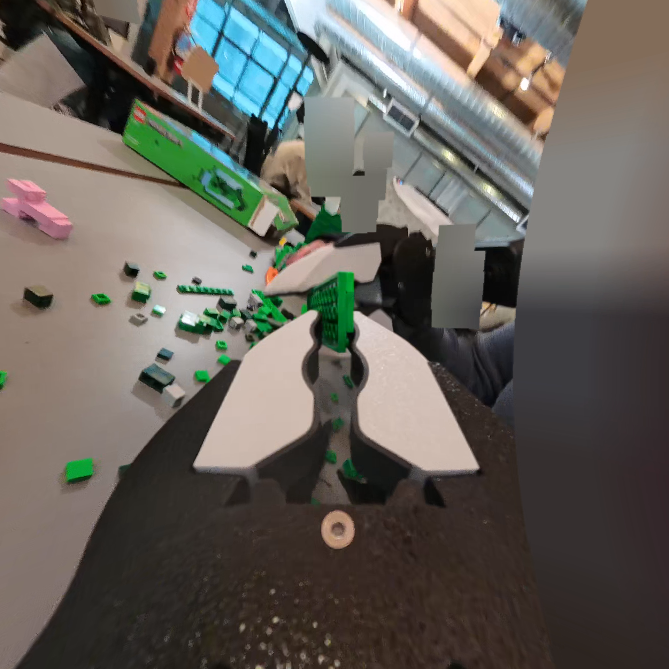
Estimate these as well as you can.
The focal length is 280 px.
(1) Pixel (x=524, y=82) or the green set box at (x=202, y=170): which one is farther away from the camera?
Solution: Pixel (x=524, y=82).
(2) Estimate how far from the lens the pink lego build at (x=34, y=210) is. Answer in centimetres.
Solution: Approximately 21.1 centimetres.
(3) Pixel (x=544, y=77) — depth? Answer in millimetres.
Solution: Approximately 3427 millimetres.
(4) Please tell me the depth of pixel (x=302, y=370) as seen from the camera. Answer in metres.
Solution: Approximately 0.091 metres.
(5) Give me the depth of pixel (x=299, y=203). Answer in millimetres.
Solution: Approximately 1865 millimetres.
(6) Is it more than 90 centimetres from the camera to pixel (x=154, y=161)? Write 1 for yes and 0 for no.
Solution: 0
